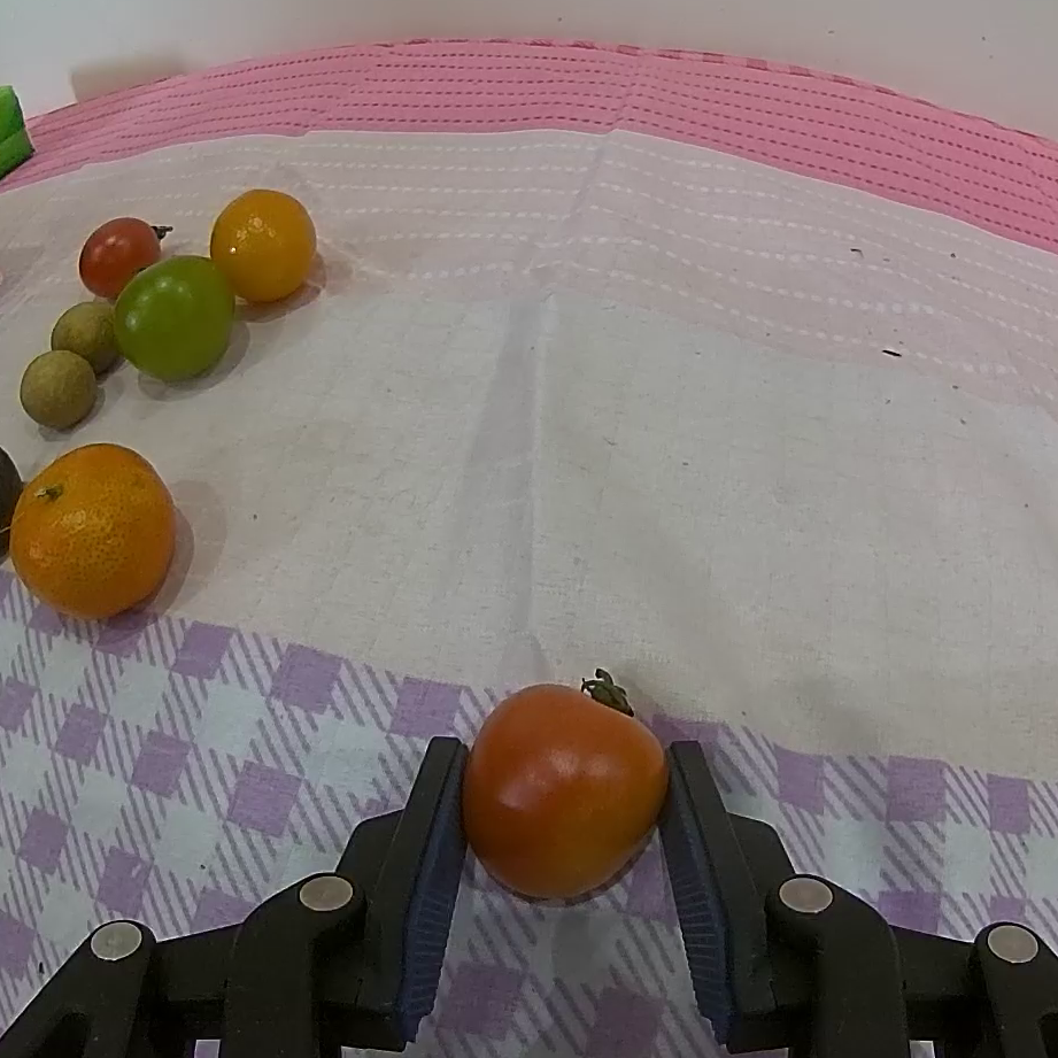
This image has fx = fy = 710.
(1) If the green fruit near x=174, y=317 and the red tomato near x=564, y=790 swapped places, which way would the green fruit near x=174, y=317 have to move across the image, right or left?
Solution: right
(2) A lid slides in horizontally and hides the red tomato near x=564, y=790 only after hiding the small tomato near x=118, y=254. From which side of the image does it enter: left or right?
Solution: left
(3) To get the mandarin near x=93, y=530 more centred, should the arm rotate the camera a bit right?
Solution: no
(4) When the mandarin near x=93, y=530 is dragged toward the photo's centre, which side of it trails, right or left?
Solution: left
